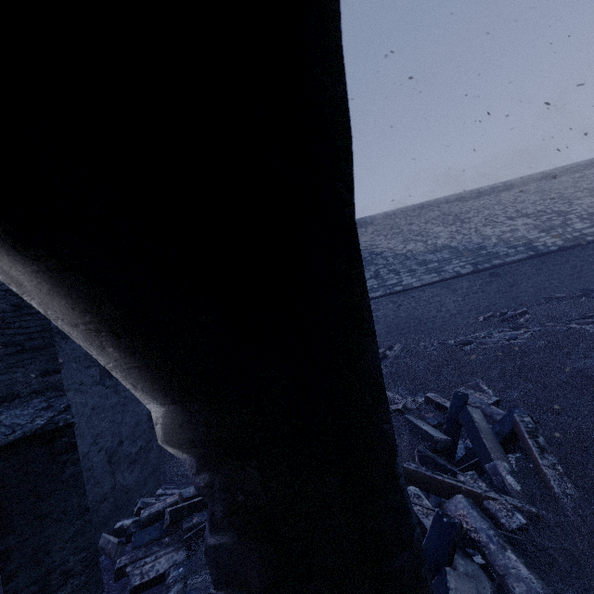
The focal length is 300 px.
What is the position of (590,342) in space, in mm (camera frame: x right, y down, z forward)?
(6823, 1067, 6898)

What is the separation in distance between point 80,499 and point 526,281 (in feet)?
64.0

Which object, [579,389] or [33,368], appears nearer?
[33,368]

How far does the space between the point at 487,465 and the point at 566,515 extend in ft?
2.76

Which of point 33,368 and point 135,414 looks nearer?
point 33,368

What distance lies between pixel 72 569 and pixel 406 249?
1891cm

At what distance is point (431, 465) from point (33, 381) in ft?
15.0

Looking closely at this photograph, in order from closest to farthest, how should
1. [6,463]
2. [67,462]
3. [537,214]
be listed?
1. [6,463]
2. [67,462]
3. [537,214]

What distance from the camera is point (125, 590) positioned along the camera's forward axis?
3.44 metres

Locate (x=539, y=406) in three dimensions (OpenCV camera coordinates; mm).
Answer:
(3977, 1787, 4867)

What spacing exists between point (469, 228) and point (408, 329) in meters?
8.38

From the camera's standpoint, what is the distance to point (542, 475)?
9.46 feet

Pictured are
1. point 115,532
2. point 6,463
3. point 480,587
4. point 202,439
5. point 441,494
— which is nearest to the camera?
point 202,439

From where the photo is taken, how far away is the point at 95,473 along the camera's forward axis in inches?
176

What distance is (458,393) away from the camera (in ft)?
15.5

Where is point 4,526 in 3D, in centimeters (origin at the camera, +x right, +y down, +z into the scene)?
(-233, 183, 237)

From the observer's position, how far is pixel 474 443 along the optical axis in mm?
3768

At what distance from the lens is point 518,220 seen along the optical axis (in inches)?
728

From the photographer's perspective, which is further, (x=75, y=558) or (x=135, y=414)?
(x=135, y=414)

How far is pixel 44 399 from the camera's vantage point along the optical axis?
2.84 metres

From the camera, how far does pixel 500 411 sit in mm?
4477

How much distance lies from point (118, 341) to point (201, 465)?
2.32ft

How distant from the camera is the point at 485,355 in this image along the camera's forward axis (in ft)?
26.8
